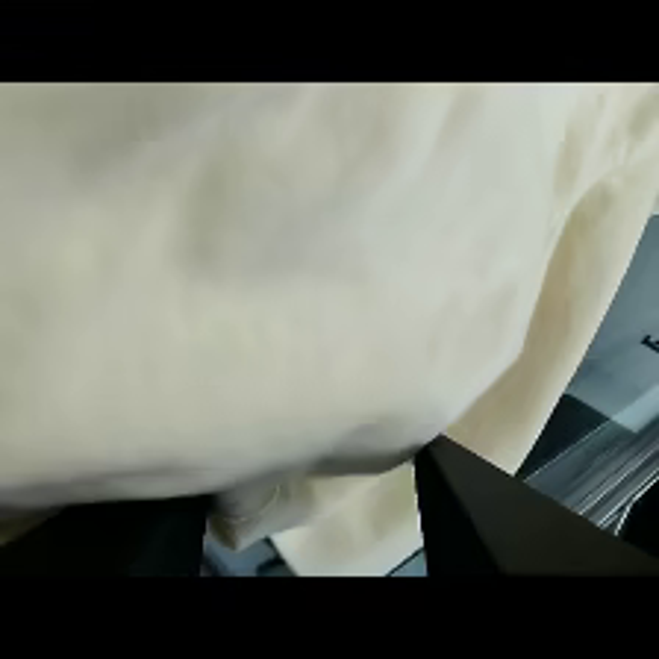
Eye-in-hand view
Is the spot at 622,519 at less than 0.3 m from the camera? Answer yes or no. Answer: No
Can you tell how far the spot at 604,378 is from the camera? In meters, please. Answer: Approx. 0.401 m
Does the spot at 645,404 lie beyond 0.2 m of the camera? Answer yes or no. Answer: Yes
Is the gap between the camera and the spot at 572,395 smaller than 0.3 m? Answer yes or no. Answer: No
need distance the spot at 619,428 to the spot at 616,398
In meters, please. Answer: Approx. 0.035 m
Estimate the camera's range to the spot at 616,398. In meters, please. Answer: Approx. 0.426 m
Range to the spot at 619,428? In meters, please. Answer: Approx. 0.451 m
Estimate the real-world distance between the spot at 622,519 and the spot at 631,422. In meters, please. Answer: Approx. 0.100 m
